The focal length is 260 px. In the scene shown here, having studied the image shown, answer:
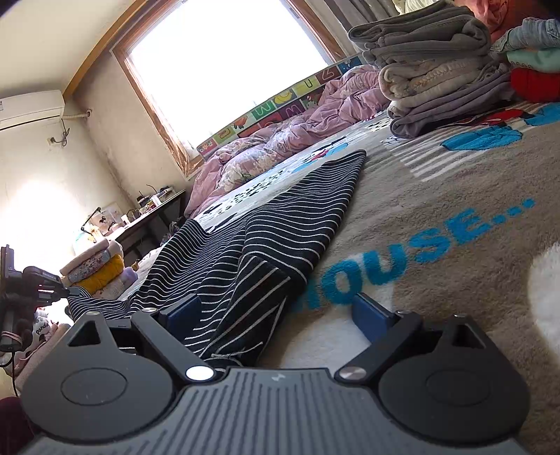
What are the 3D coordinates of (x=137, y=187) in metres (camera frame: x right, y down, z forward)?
(-1.323, -0.460, 2.193)

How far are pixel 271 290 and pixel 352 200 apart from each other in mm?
158

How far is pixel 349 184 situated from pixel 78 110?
9.727ft

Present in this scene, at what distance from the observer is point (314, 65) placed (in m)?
1.593

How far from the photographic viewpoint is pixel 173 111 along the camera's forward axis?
187.3 cm

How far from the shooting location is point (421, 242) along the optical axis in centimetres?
14.0

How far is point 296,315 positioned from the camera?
0.154 meters

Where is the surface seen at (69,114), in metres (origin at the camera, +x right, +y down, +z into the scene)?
(-2.082, -1.225, 1.782)

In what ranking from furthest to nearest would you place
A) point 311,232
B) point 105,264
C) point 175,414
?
point 105,264, point 311,232, point 175,414

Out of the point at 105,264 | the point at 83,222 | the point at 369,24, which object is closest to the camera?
the point at 369,24

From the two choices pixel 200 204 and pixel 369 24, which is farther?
pixel 200 204

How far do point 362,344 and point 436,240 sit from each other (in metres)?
0.077

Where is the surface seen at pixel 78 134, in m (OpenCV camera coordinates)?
(-1.952, -0.998, 1.879)

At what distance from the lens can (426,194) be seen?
0.185 meters

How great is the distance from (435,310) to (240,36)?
2.165 m

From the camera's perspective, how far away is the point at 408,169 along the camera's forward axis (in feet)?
0.834

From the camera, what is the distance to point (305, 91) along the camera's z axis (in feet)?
5.127

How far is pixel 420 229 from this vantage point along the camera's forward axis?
0.151 metres

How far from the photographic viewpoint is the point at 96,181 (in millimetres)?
1964

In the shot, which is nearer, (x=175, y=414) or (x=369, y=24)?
(x=175, y=414)

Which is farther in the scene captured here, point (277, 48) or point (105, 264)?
point (277, 48)

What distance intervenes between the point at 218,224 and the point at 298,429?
2.098ft

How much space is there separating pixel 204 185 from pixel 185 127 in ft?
2.087
